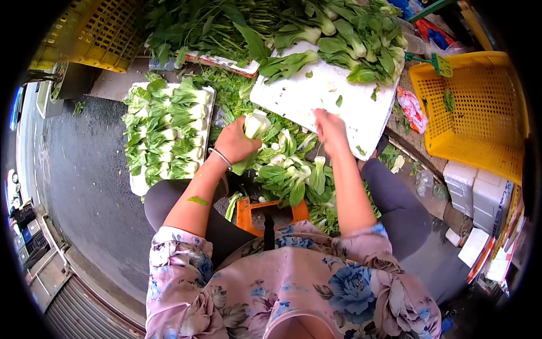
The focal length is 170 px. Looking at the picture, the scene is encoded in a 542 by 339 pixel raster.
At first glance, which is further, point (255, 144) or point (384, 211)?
point (384, 211)

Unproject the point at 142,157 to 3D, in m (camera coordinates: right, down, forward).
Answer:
(-0.542, -0.084, 0.574)

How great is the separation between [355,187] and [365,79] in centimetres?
35.5

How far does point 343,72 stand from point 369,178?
37.4 cm

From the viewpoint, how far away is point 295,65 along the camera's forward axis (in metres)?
0.384

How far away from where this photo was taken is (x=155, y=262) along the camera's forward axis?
0.699ft

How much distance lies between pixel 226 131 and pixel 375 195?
48.5cm

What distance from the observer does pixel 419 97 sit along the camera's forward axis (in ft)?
1.619

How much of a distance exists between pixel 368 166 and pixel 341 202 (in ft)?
1.050

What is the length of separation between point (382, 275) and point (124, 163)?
44.02 inches

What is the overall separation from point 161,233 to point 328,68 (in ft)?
1.991

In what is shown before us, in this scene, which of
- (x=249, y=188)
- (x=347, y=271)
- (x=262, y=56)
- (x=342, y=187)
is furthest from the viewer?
(x=249, y=188)

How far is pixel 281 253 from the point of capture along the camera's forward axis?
0.298 meters

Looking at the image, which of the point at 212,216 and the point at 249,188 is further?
the point at 249,188

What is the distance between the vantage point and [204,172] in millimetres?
286

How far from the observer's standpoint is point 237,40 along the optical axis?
0.391m

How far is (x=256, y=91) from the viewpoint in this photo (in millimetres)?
443

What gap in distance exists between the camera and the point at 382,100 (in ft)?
1.560

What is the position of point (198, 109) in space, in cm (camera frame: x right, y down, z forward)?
(-24.9, -23.2, 52.2)

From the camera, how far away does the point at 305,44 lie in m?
0.421

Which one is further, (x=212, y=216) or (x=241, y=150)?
(x=212, y=216)

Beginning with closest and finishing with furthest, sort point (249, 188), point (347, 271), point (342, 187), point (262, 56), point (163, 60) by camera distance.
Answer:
1. point (347, 271)
2. point (342, 187)
3. point (262, 56)
4. point (163, 60)
5. point (249, 188)

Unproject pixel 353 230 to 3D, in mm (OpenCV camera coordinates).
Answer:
(172, 111, 328)
